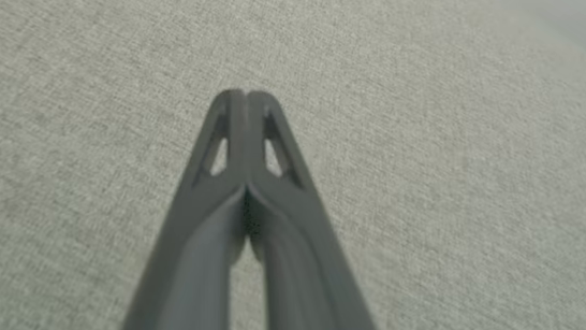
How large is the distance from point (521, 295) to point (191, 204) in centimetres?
17.0

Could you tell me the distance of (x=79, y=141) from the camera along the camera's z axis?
0.16 m

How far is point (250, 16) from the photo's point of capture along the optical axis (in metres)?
0.23

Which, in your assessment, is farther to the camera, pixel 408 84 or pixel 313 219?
pixel 408 84

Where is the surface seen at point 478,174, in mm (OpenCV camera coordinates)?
(80, 3, 240)

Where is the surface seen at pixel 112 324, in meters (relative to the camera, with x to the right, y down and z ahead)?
(-0.046, 0.040, 0.141)

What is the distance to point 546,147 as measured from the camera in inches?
11.02

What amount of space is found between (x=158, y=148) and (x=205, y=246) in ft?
0.34

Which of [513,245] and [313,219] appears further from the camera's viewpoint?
[513,245]

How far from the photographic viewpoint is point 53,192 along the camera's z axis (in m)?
0.15

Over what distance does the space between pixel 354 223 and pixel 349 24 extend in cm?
11.7

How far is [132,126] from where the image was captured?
17.1 centimetres

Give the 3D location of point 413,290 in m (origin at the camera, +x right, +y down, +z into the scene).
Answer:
(0.040, 0.041, 0.190)

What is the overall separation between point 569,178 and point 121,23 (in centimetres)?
22.5

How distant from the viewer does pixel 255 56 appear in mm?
217

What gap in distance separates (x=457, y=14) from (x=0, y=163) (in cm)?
28.7

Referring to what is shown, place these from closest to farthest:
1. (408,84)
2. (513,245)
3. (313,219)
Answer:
(313,219) < (513,245) < (408,84)

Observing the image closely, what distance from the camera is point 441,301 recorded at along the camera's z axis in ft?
0.63

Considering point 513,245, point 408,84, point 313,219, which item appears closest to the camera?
point 313,219

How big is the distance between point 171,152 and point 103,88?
0.03m

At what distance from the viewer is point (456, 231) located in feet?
0.70

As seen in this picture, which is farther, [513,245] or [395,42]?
[395,42]

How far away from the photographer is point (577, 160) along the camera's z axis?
0.939 ft
